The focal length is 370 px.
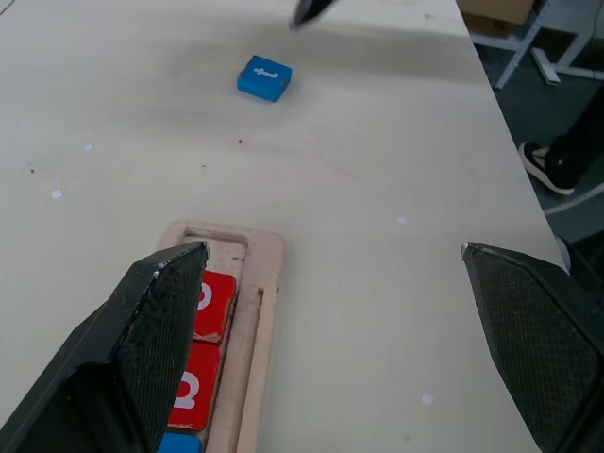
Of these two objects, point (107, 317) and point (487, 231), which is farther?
point (487, 231)

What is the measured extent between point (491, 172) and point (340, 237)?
12.3 cm

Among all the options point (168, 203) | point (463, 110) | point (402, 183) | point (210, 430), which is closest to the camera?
point (210, 430)

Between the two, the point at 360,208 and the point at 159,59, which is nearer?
the point at 360,208

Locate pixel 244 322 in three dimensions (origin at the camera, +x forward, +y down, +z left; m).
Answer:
(0.161, 0.041, 0.025)

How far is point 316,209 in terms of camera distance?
8.04 inches

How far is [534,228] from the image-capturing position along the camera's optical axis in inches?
8.76

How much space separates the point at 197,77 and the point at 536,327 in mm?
244

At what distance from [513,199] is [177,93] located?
223 millimetres

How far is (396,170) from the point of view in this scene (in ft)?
0.76

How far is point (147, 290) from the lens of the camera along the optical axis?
0.224ft

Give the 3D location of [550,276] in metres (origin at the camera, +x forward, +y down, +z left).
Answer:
(0.072, 0.009, -0.048)

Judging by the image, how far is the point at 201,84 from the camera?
0.807 feet

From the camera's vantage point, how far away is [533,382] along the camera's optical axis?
7.2 centimetres

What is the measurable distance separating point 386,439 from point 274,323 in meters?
0.06

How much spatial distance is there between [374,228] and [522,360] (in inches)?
5.12

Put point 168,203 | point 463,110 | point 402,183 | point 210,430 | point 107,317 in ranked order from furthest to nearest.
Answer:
point 463,110, point 402,183, point 168,203, point 210,430, point 107,317

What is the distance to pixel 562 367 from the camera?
0.06 m

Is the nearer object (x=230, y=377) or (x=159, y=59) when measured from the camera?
(x=230, y=377)

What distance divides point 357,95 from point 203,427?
0.746 ft

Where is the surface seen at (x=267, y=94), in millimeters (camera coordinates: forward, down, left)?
(247, -89, 23)

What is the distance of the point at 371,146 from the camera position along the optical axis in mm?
240

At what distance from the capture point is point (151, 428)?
6.8 centimetres
